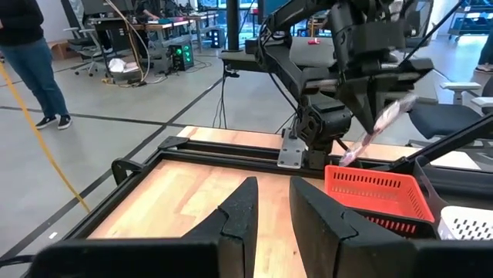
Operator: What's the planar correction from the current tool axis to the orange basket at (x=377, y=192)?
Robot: Correction is 22.7 centimetres to the right and 18.9 centimetres down.
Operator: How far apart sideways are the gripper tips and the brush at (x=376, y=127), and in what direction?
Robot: It's 16.0 centimetres to the right.
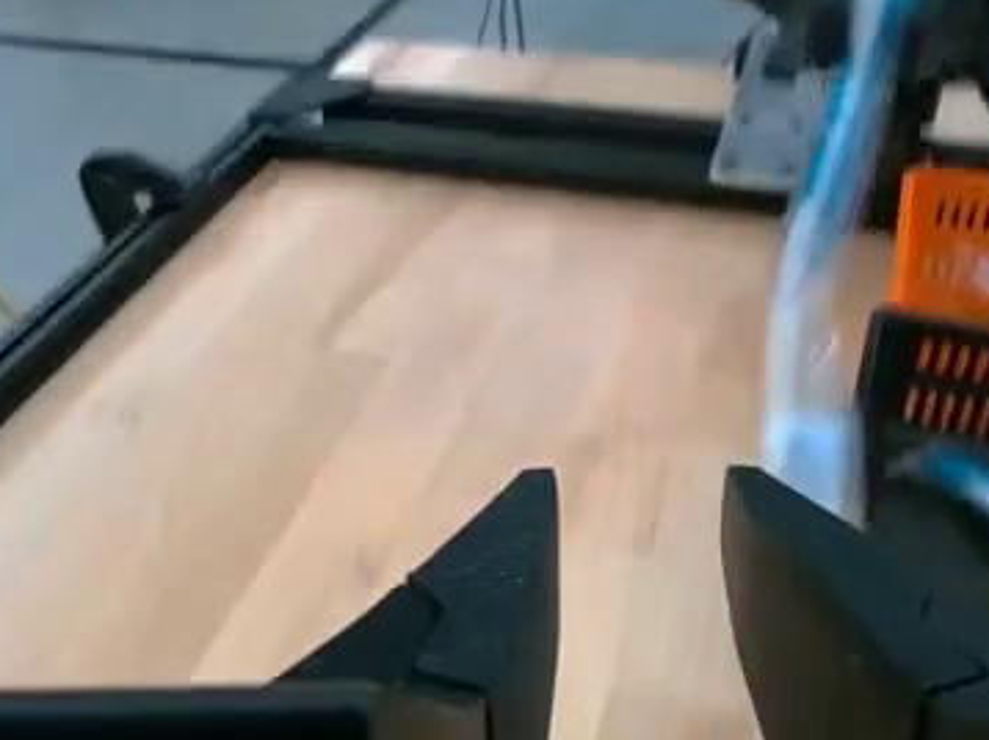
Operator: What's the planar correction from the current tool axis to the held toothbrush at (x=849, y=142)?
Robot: Correction is 3.5 centimetres to the right and 3.8 centimetres up.
